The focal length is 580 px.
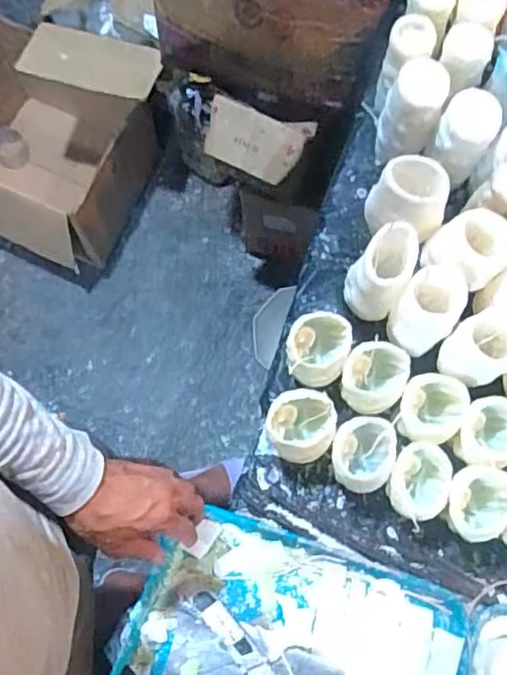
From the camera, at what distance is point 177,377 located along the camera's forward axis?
138.7 cm

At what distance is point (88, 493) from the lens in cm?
47.3

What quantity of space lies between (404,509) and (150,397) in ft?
2.917

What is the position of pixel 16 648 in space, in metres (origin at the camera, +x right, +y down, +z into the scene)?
(-0.133, 0.175, 0.302)

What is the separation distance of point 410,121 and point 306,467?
1.330ft

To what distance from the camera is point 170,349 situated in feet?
4.658

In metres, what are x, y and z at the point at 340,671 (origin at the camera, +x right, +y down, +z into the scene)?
(0.090, 0.350, 0.544)

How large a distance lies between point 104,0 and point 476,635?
4.456ft

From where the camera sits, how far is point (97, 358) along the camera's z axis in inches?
55.19

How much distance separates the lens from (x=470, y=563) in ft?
1.988

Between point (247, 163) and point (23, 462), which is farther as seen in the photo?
point (247, 163)

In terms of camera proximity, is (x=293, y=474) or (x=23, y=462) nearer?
(x=23, y=462)

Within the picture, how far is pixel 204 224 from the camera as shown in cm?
152.3

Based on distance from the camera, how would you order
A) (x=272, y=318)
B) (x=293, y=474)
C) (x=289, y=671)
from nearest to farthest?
1. (x=289, y=671)
2. (x=293, y=474)
3. (x=272, y=318)

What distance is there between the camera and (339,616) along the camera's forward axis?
1.884 feet

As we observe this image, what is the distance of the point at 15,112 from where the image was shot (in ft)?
4.888

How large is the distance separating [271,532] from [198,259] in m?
0.982

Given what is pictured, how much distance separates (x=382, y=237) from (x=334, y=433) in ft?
0.696

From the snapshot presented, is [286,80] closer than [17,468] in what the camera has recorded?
No

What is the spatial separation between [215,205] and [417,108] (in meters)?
0.900

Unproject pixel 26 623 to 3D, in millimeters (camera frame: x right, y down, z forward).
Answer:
(-132, 167, 316)

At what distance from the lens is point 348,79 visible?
1.025m

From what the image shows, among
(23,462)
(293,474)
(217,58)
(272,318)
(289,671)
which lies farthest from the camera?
(272,318)
